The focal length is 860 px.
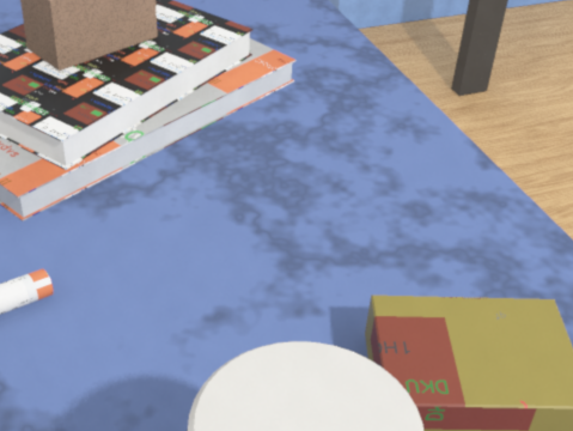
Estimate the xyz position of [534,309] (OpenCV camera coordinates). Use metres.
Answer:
(0.119, 0.045, 0.415)

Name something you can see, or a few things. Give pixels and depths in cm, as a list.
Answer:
- book (86, 90): 53.4 cm
- box (89, 10): 54.4 cm

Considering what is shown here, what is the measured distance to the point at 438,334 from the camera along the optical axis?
0.40m

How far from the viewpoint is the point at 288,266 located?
1.548ft

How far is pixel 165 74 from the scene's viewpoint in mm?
555

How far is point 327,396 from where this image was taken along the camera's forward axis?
0.912 ft

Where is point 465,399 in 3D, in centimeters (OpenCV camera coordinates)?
(7.7, 7.9, 36.7)

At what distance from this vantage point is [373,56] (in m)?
0.67

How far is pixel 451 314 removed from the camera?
409mm

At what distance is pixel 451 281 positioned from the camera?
0.47m

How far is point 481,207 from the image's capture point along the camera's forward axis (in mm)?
525
